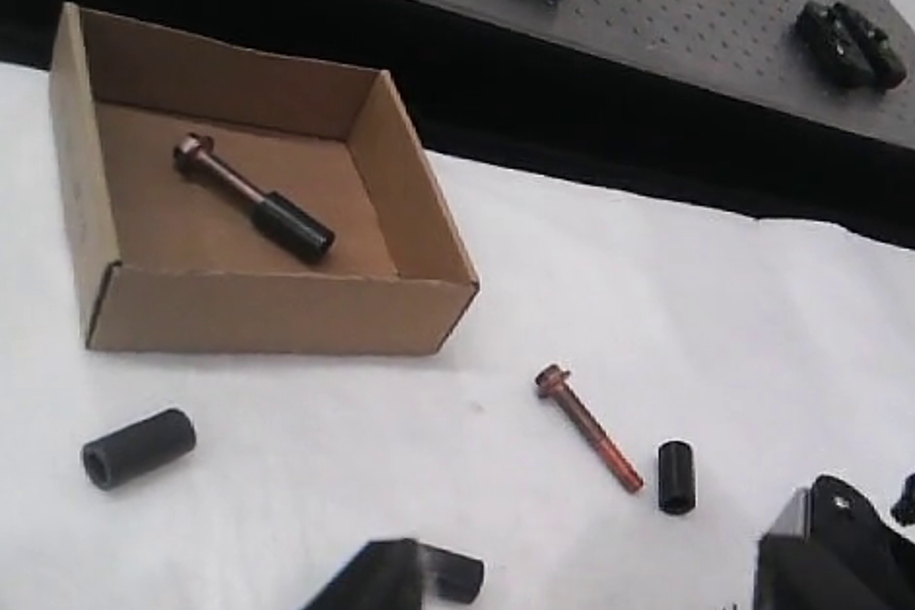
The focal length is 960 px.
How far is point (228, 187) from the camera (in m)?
0.435
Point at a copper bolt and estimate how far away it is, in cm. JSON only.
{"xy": [550, 383], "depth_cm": 45.9}
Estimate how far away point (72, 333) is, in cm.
36.2
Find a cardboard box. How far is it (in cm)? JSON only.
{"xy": [408, 290], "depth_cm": 40.0}
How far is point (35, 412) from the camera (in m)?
0.335
